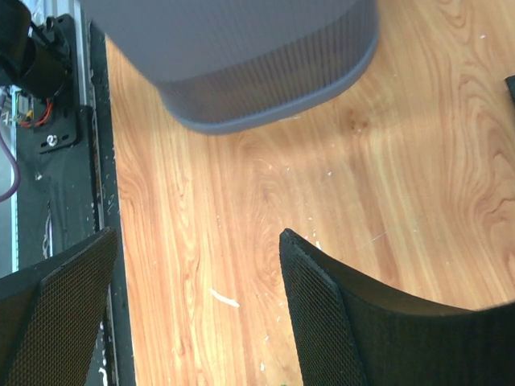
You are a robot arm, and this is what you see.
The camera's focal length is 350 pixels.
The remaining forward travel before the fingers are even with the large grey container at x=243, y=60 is 17 cm.
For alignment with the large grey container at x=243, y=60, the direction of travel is right.
